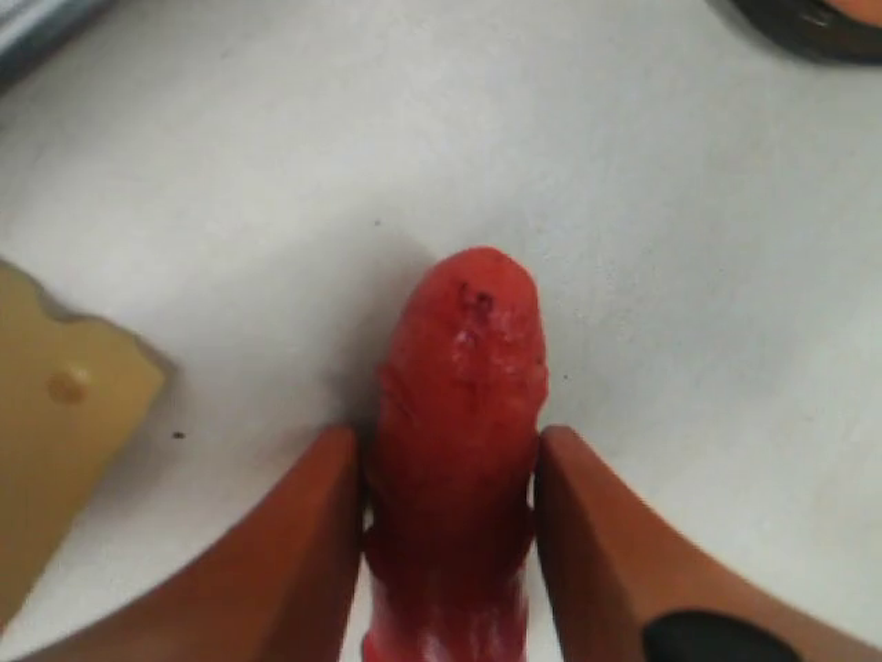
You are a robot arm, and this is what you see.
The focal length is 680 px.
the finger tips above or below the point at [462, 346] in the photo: Below.
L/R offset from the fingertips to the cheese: 5.5 centimeters to the left.
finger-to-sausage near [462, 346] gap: 3.5 centimeters.
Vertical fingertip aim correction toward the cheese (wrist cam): Up.
